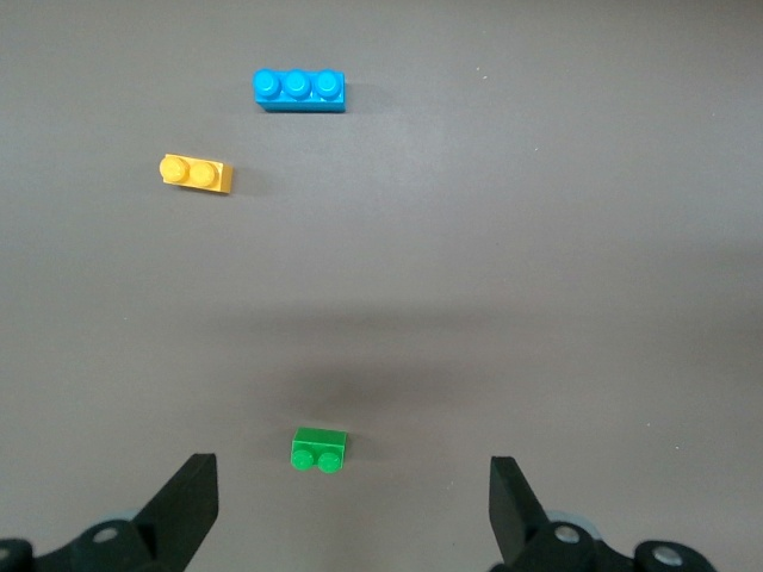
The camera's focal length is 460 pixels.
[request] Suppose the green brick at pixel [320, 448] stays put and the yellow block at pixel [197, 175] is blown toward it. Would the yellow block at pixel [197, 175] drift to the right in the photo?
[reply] Yes.
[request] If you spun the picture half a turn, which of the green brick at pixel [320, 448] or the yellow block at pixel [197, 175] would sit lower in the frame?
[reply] The yellow block.
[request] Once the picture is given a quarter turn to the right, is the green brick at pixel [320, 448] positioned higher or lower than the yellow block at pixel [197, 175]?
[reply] Lower.
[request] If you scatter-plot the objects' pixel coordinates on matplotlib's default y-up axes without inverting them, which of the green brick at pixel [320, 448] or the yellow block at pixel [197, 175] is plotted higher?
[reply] The green brick.
